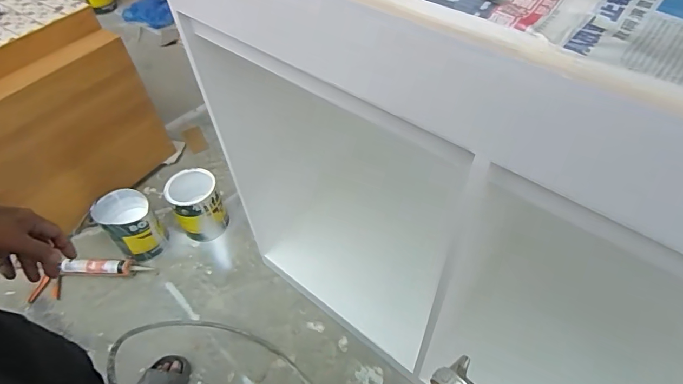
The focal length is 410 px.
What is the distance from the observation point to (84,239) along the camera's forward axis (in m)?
1.45

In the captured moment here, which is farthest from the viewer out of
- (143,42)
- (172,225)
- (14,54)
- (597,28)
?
(143,42)

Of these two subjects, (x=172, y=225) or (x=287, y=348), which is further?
(x=172, y=225)

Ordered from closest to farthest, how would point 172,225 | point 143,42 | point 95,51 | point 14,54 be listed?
point 14,54
point 95,51
point 172,225
point 143,42

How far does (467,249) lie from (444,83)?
768mm

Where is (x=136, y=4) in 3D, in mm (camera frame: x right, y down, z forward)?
(-1215, -1112, 2436)

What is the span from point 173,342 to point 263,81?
81.5 centimetres

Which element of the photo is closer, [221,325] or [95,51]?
[221,325]

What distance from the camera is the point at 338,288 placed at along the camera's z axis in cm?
121.0

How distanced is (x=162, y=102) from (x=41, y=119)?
1.00m

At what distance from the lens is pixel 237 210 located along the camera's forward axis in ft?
4.87

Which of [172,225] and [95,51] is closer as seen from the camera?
[95,51]

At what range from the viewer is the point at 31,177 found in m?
1.24

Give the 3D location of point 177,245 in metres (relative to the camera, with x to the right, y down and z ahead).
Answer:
(-0.563, 0.185, 1.412)

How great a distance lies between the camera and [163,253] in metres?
1.38

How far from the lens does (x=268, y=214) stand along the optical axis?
48.21 inches

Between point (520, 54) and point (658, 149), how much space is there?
138mm

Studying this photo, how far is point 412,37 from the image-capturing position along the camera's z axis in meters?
0.42

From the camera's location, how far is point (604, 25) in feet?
1.26

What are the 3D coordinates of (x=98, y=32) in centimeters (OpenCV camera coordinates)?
(-76.4, -50.2, 129.0)

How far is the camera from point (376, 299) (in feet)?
3.85

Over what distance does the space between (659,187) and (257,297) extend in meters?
1.13

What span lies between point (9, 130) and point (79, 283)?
513 mm
